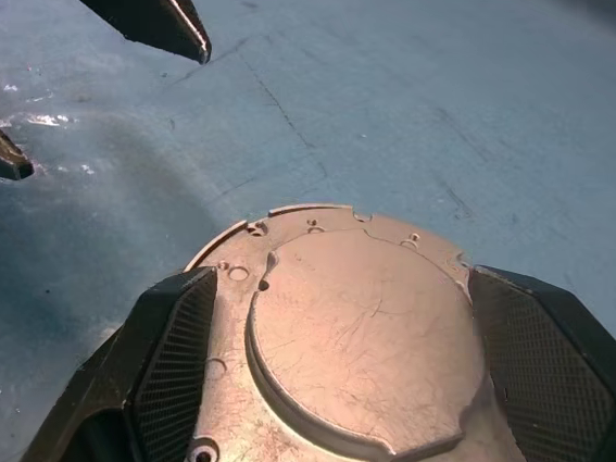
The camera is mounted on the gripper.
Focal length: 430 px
> Tell me: the spot at (481, 296) or the spot at (2, 40), which is nearer the camera?
the spot at (481, 296)
> Is it the spot at (160, 252) or the spot at (248, 102) that's closer to the camera?
the spot at (160, 252)
> Guess how far the spot at (324, 123) is from the lens. In m, please.
0.222m
> what depth is the spot at (249, 55) at
In m, please.
0.248m
> What is the Euclidean distance between the spot at (2, 40) and the spot at (148, 421)? In m, please.
0.242m
